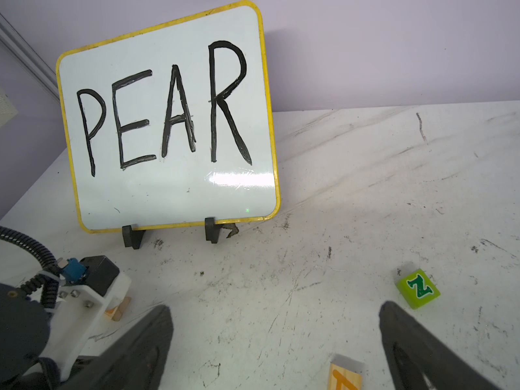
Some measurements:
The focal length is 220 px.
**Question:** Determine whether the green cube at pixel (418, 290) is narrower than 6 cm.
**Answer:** yes

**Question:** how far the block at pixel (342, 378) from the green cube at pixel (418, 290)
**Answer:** 11.7 cm

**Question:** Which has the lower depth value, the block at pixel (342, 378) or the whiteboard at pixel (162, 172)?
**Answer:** the block

